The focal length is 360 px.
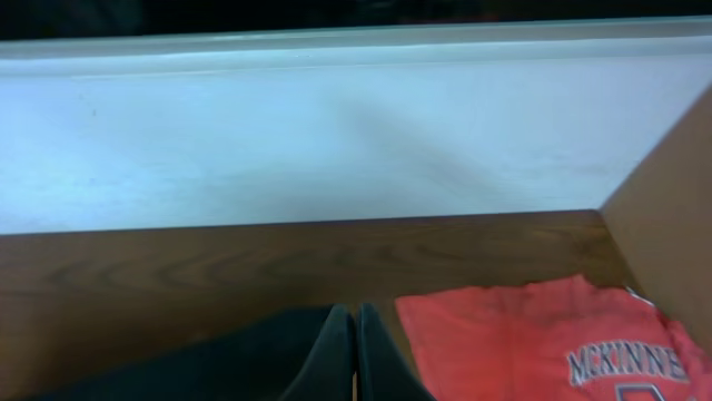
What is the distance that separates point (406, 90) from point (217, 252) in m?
0.472

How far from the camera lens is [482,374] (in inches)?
21.78

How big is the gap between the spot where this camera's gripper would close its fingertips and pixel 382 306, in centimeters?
56.7

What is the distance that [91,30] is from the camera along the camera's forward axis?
0.479 m

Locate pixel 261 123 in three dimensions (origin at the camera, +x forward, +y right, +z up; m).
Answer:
(0.548, -0.137, 0.114)

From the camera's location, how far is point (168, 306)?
2.102 ft

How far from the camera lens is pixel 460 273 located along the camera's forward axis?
676 mm

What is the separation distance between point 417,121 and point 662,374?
19.66 inches

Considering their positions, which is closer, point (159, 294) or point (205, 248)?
point (159, 294)

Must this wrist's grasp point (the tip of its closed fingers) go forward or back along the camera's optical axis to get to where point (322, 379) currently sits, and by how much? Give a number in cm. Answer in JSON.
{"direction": "back", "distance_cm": 3.4}

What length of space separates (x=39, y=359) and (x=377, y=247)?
23.63 inches

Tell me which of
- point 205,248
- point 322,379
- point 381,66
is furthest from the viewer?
point 205,248

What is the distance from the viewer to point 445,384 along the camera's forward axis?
0.553 meters

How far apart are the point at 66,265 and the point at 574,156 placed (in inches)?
38.29

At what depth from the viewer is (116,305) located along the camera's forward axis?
643 mm

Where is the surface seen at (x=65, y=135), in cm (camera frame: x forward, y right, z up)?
(54.7, -44.0, 9.7)

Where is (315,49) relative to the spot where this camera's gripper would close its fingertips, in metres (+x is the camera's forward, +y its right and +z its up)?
(0.375, -0.048, 0.229)

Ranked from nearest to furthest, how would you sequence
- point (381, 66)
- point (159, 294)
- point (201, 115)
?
point (381, 66), point (201, 115), point (159, 294)

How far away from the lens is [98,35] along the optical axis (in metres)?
0.484

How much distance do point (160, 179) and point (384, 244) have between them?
0.427 m

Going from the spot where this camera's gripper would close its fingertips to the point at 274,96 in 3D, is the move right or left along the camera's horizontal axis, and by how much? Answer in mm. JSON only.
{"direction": "left", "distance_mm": 111}

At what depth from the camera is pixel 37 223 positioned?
0.712 m

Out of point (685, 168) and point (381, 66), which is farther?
point (685, 168)

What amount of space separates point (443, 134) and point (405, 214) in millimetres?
217

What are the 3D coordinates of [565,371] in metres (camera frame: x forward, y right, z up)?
(0.522, 0.311, -0.252)

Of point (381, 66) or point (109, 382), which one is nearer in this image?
point (381, 66)

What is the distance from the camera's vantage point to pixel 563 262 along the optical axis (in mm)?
686
